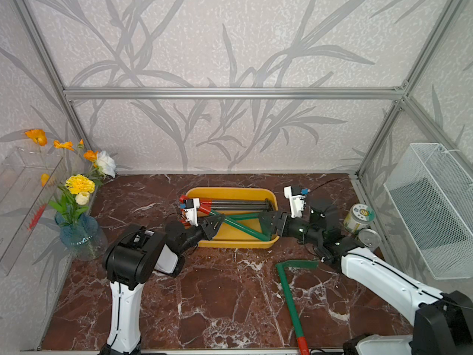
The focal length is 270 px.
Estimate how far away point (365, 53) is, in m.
0.887
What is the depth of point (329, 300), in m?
0.876
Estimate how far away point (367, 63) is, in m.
0.907
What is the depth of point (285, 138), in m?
1.145
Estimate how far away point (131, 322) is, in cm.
62.2
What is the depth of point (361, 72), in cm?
93.2
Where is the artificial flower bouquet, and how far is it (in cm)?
(80, 183), 77.2 cm
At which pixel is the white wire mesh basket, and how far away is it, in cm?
(467, 241), 60.7 cm
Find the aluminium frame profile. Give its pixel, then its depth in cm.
(72, 94), 95.0 cm
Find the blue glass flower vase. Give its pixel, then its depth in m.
(82, 237), 0.884 m
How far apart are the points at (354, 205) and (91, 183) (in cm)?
89.9
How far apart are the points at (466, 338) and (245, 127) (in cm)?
88.3
